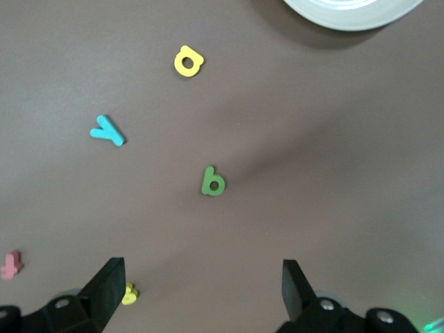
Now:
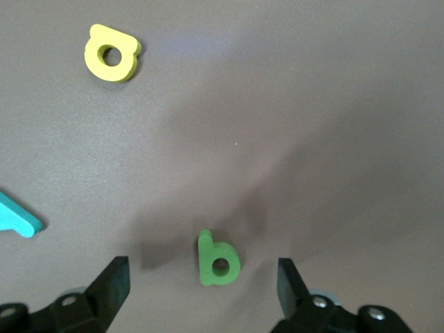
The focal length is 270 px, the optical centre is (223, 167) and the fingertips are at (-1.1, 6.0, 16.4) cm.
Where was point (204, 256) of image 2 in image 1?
[206, 179]
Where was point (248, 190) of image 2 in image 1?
[238, 149]
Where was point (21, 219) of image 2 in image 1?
[116, 135]
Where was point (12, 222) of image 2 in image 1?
[112, 135]
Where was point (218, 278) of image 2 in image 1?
[211, 191]
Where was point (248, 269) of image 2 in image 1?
[228, 190]
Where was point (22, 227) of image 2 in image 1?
[116, 140]
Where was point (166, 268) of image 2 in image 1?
[183, 180]
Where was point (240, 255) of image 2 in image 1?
[226, 181]
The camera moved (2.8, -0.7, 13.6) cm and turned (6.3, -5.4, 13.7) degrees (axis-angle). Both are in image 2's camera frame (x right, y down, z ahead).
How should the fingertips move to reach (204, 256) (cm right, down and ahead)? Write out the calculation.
Match in image 1: (206, 179)
Lens distortion: small
Without the rotation = (206, 179) rotated by (-6.3, 5.4, -13.7) degrees = (238, 209)
Shift in y = 209 - 256 = -47 px
Pixels from centre = 209 - 167 = 42 px
Depth = (focal length · move down - pixels from centre · move ahead) / shift = (270 · (-0.7) - 42 · 13.6) / (-47) = (-189 - 571.2) / (-47) = -760.2 / (-47) = 16.2 cm
Right of the camera = (x - centre x) · depth / focal length = (204 - 223) · 16.2 / 270 = -1.1 cm
Down from the camera = (y - centre y) · depth / focal length = (256 - 167) · 16.2 / 270 = 5.3 cm
Offset = (right, down, depth) - fingertips = (-1.1, 5.3, 16.2) - (-1.1, 6.0, 16.4) = (0.0, -0.7, -0.2) cm
If I closed now, would that point be between the fingertips? yes
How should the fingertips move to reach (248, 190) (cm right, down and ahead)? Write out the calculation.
Match in image 1: (238, 149)
Lens distortion: small, but the point shifts too little to triangulate reliably
Depth by eye ≈ 15.6 cm
Right of the camera = (x - centre x) · depth / focal length = (248 - 223) · 15.6 / 270 = 1.4 cm
Down from the camera = (y - centre y) · depth / focal length = (190 - 167) · 15.6 / 270 = 1.3 cm
Offset = (right, down, depth) - fingertips = (1.4, 1.3, 15.6) - (-1.1, 6.0, 16.4) = (2.5, -4.7, -0.8) cm
If I closed now, would that point be between the fingertips? no
